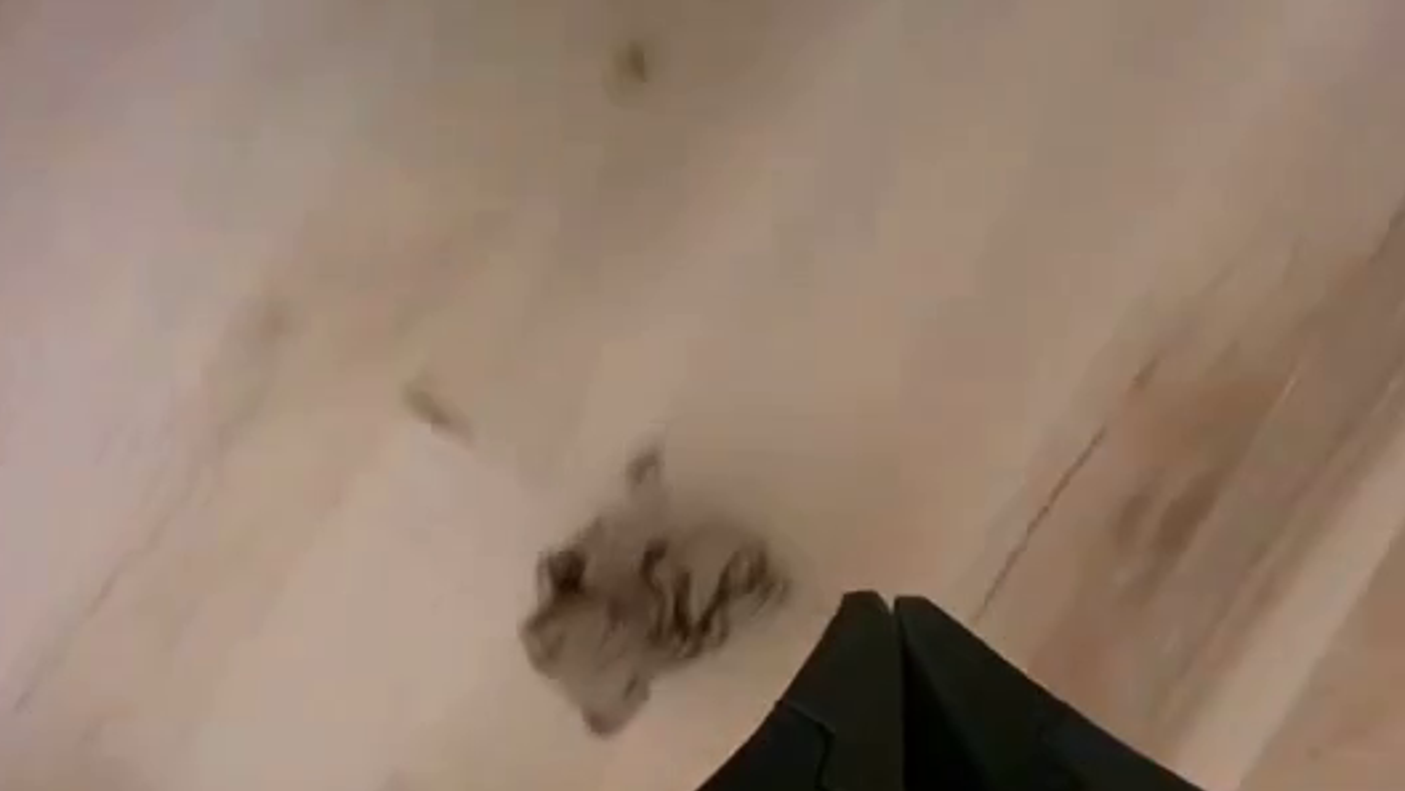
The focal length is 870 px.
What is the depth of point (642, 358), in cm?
20.5
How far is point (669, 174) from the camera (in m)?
0.204
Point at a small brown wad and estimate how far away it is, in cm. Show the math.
Position in the image: (650, 605)
Edges: (554, 682), (718, 518)
Apparent span = sqrt((718 - 554)^2 + (682 - 518)^2) = 232 px
Physical span ≈ 5.6 cm
Distance from the camera = focal length * physical span / apparent span = 870 * 5.6 / 232 = 21.0 cm
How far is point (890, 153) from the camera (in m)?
0.205
